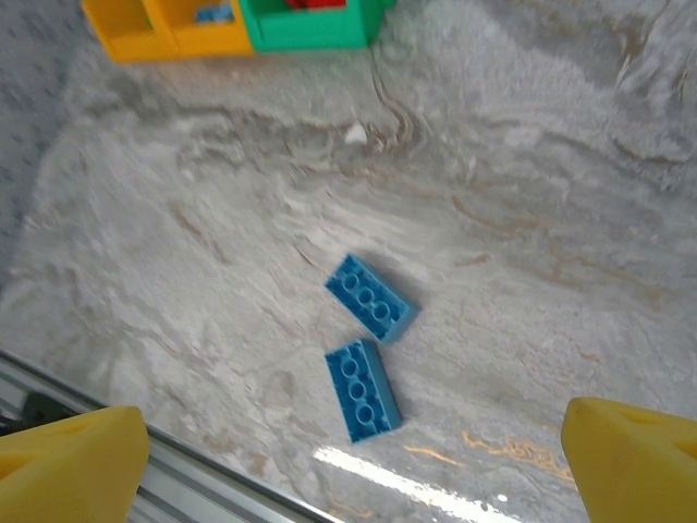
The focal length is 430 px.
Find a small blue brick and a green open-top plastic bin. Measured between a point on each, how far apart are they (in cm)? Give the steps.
Small blue brick: at (362, 386), depth ≈ 29.6 cm
Green open-top plastic bin: at (277, 27), depth ≈ 36.8 cm
Difference across the image ≈ 29.9 cm
Depth difference = 36.8 - 29.6 = 7.2 cm
Straight-line distance = √(difference across the image² + depth difference²) = √(29.9² + 7.2²) = 30.8 cm
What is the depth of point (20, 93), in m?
0.637
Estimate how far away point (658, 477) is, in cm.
6.7
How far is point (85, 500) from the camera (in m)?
0.074
